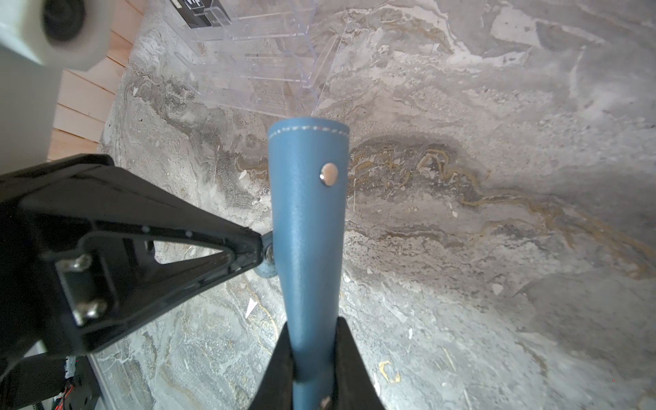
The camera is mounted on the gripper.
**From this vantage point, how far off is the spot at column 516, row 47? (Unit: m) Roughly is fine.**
Around 0.15 m

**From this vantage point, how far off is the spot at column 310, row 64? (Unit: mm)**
Around 241 mm

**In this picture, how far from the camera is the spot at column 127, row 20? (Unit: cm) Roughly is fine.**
Around 55 cm

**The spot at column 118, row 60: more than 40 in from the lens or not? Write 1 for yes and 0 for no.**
0

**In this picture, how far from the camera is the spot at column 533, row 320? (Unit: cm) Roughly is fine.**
Around 13 cm

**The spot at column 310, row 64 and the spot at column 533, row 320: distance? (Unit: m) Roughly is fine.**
Around 0.26 m

